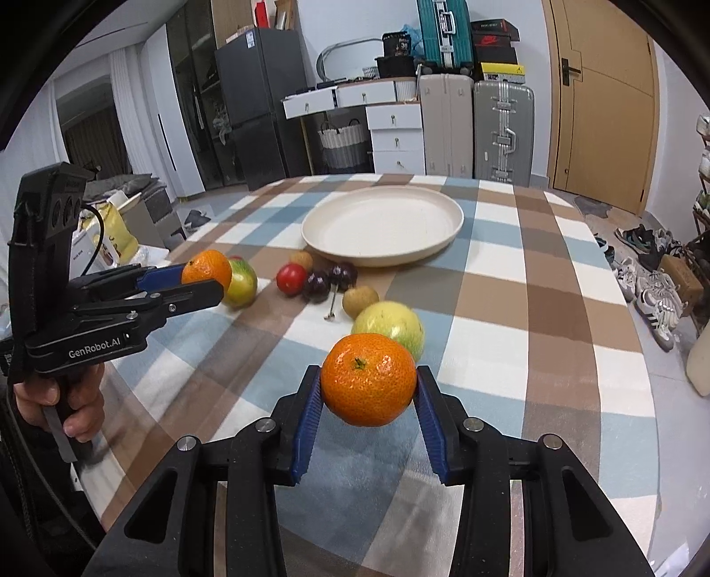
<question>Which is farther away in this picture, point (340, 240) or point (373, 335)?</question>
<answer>Point (340, 240)</answer>
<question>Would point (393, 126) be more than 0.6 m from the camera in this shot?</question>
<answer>Yes</answer>
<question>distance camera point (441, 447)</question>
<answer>0.069 m</answer>
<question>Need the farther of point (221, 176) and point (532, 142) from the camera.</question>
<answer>Point (221, 176)</answer>
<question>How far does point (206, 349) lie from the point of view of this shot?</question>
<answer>0.223 m</answer>
